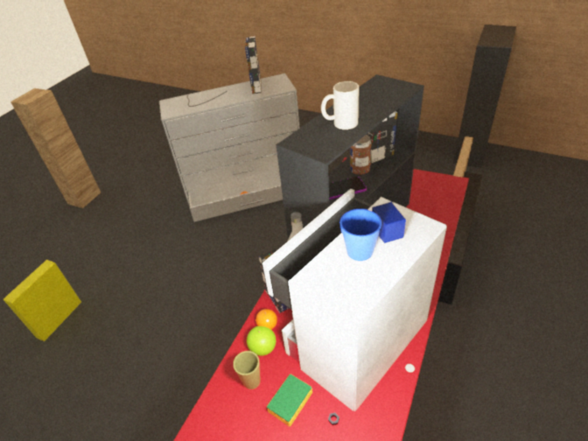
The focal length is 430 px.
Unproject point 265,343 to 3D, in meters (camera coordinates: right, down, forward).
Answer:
(-0.080, 0.346, 1.210)

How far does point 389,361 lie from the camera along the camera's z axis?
1.18 metres

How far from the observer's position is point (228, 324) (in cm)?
234.2

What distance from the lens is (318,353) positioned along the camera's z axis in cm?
107.0

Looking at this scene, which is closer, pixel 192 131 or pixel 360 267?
pixel 360 267

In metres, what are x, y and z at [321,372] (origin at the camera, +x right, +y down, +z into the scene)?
(0.071, 0.394, 1.122)

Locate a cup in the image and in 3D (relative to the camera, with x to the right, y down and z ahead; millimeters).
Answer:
(246, 367), at (-133, 407, 1191)

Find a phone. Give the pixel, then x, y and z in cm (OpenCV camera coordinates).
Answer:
(345, 185), at (16.5, -11.2, 140.1)

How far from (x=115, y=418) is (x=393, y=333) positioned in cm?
156.2

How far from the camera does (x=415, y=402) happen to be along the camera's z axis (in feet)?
6.43

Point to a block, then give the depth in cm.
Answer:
[390,222], 98.1 cm

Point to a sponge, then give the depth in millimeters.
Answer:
(290, 400), 1120 millimeters

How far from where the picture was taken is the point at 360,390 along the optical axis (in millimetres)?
1077

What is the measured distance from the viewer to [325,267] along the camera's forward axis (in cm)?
97.9

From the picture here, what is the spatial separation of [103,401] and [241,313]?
80.5 cm

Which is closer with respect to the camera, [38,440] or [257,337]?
[257,337]

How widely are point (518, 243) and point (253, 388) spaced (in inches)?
80.85

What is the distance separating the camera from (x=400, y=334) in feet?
3.74

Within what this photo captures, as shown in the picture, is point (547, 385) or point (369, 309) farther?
point (547, 385)

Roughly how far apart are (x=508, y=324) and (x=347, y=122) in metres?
1.59

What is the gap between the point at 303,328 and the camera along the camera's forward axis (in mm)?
1046
